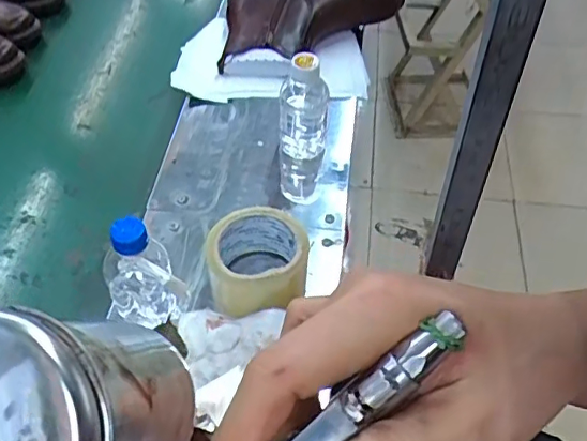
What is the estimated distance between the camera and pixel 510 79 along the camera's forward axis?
462 millimetres

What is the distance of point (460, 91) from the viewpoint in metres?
2.65

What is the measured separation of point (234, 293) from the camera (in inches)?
23.25

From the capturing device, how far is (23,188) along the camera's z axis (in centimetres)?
77.6

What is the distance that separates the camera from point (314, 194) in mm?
819

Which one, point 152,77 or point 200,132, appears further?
point 152,77

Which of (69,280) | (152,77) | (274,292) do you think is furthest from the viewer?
(152,77)

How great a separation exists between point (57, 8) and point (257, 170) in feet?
1.98

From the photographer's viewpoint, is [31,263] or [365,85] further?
[365,85]

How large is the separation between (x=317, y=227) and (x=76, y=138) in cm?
39.4

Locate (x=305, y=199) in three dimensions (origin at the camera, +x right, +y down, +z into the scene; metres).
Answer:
(0.017, -0.029, 0.829)

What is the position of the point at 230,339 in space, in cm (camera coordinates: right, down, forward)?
(-6.0, 11.5, 57.9)

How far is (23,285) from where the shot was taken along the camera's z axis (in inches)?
27.01

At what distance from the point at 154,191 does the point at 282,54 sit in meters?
0.31

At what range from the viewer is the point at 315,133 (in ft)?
2.54

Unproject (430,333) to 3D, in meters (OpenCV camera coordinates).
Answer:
(0.043, 0.035, 0.188)

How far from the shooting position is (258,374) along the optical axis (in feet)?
0.61

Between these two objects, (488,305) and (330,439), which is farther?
(488,305)

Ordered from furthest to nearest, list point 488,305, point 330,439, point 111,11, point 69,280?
point 111,11 → point 69,280 → point 488,305 → point 330,439

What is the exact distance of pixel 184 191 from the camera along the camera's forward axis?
74.3 centimetres

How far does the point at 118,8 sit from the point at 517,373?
125.3 cm

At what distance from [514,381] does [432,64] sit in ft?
7.96

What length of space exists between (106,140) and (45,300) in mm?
266
